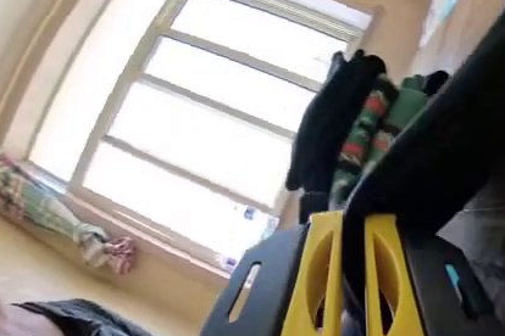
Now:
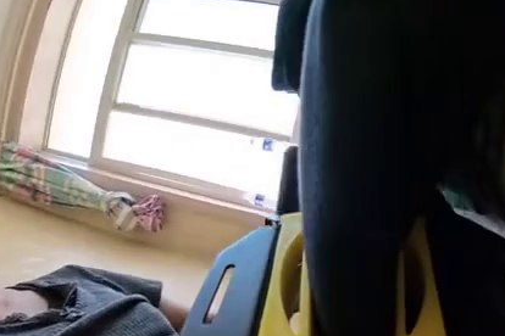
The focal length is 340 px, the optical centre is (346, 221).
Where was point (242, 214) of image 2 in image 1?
[211, 275]
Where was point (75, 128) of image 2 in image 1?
[61, 149]
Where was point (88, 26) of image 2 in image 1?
[97, 51]
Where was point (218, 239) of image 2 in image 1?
[182, 294]
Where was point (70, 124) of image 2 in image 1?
[57, 144]
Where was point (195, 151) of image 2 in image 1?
[176, 203]
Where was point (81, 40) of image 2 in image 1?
[87, 63]
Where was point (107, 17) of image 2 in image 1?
[118, 48]
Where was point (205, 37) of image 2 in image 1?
[207, 94]
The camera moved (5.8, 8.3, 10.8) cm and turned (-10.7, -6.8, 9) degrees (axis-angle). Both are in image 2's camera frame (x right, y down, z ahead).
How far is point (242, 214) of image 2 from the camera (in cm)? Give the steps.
Same point in image 1: (211, 275)
Lens distortion: too large to triangulate
Depth ≈ 182.7 cm
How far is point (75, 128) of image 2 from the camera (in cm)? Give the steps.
Same point in image 1: (61, 149)
Lens distortion: too large to triangulate
Depth ≈ 196.5 cm
